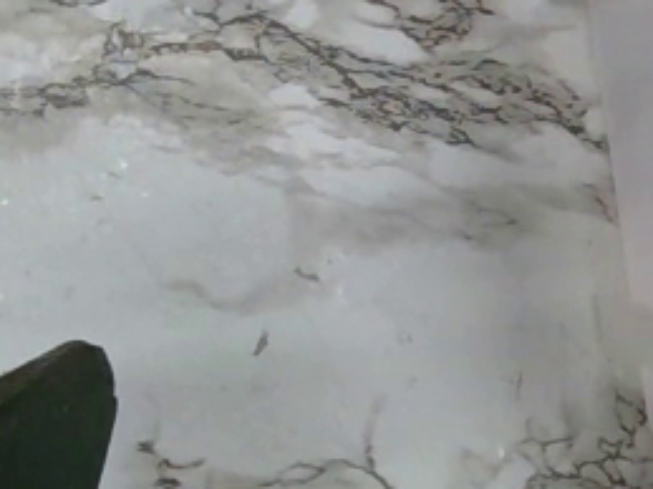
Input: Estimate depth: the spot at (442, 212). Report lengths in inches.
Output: 10.6 in
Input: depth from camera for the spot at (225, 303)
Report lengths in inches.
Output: 10.5 in
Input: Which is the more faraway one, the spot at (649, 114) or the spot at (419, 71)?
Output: the spot at (419, 71)
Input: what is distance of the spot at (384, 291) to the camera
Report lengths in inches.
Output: 10.6 in
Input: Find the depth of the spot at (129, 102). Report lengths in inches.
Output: 10.2 in
